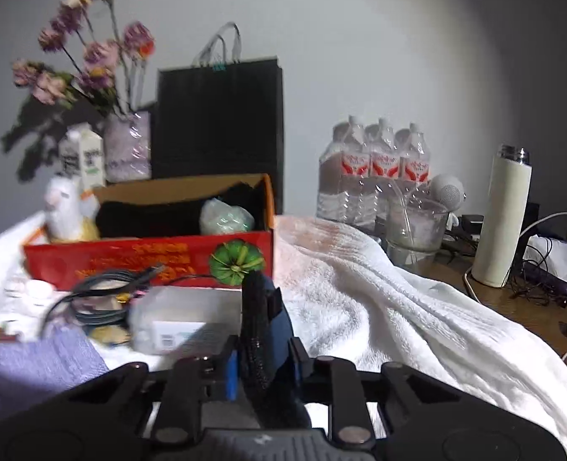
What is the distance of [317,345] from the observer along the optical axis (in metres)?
0.240

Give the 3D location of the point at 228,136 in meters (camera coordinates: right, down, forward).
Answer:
(-0.098, -0.174, 0.546)

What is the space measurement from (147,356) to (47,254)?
0.211 meters

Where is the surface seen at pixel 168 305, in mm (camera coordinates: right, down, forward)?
(-84, 54, 212)

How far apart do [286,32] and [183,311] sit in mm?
597

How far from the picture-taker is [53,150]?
71.5 cm

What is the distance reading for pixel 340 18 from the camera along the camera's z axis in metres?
0.536

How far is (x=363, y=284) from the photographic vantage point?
0.959 ft

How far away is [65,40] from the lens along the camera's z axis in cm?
45.1

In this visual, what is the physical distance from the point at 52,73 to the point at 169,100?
268 mm

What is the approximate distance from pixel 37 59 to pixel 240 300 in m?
1.009

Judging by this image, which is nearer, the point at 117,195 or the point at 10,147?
the point at 117,195

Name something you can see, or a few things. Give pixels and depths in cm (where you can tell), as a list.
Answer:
- cable (104, 298)
- red box (146, 256): 30.2 cm

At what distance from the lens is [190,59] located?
601 millimetres

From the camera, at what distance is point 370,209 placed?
25.68 inches

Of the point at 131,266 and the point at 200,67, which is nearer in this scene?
the point at 131,266

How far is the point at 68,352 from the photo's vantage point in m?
0.177
